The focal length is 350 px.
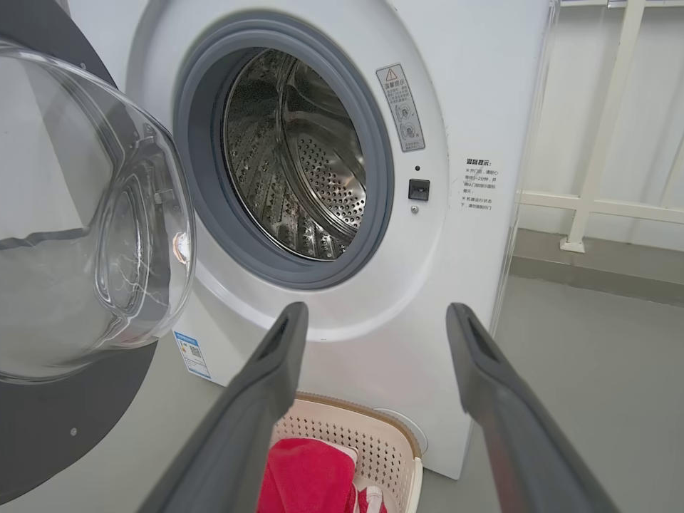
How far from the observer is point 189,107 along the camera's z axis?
499 millimetres

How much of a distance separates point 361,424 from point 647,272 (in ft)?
3.491

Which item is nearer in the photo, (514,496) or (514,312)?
(514,496)

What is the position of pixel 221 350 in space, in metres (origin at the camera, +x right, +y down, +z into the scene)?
(-0.235, 0.182, 0.682)

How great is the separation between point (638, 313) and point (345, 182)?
0.929m

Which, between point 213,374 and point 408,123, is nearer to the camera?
point 408,123

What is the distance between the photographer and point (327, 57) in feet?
1.238

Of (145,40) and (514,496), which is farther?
(145,40)

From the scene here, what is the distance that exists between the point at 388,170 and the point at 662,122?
1227mm

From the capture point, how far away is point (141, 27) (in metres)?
0.469

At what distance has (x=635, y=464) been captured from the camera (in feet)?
1.773

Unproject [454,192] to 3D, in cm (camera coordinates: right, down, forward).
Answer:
(11.1, -6.3, 34.8)

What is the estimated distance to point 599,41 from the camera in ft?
3.500

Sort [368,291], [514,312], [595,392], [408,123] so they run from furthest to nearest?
[514,312], [595,392], [368,291], [408,123]

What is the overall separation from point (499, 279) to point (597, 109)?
1.128 meters

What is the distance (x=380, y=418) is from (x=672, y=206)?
124.9cm

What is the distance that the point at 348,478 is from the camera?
472mm

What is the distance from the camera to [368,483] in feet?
1.648

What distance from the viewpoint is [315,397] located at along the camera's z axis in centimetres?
54.4

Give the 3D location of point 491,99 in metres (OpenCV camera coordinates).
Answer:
(0.129, -0.136, 0.306)

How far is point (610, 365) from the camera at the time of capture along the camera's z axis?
765mm

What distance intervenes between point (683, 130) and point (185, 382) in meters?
1.607

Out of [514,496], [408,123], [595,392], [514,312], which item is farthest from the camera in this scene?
[514,312]
